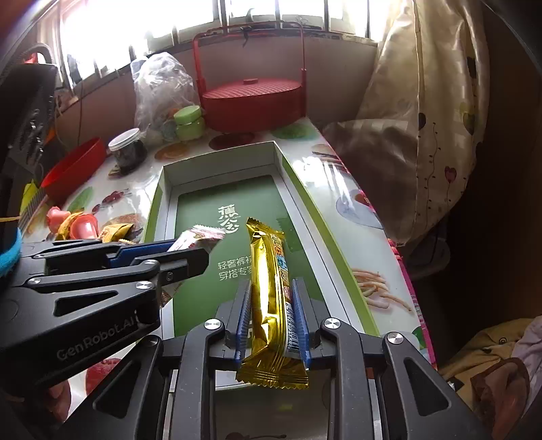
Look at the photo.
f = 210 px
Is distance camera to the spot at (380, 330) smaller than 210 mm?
yes
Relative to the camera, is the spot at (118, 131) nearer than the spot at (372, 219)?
no
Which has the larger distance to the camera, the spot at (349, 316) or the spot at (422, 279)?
the spot at (422, 279)
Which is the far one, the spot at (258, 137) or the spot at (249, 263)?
the spot at (258, 137)
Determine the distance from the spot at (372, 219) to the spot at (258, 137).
241 mm
